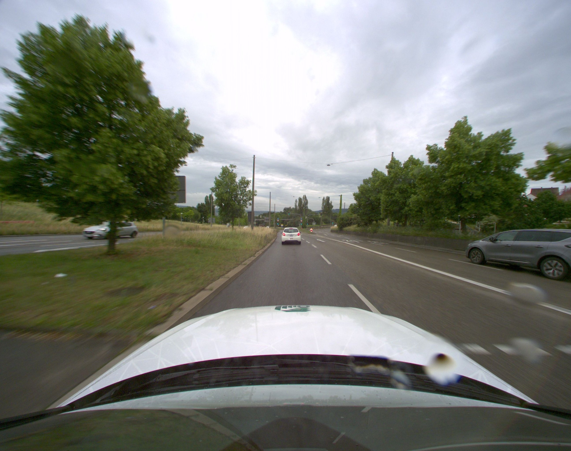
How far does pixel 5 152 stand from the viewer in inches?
253

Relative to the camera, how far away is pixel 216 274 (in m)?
6.08

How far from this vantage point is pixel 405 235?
912 inches

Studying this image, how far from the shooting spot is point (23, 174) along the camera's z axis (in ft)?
20.5

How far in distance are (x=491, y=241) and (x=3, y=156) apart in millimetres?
17850

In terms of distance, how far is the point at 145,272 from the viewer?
5862mm

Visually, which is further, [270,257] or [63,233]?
[63,233]

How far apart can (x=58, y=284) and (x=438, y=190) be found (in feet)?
70.7

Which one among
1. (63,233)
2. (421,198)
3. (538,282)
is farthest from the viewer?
(63,233)

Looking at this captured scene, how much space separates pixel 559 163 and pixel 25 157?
19714 mm

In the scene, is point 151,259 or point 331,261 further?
point 331,261

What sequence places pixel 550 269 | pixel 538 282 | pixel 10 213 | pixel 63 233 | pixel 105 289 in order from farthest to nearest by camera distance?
pixel 10 213 > pixel 63 233 > pixel 550 269 > pixel 538 282 > pixel 105 289

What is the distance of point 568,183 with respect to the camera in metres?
10.0

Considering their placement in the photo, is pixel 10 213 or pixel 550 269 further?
pixel 10 213

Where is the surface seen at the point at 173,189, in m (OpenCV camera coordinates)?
(-4.65, -1.36, 8.58)

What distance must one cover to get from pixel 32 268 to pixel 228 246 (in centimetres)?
784

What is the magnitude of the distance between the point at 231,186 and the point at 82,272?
61.6ft

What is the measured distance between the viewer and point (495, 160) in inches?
581

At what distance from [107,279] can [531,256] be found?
13.1 meters

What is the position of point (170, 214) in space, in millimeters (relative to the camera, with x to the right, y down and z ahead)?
(-5211, -405, 9370)

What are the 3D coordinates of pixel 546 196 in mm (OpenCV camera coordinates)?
(69023, -7411, 57327)

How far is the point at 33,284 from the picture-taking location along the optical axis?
441 cm

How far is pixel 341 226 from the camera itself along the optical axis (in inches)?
2118
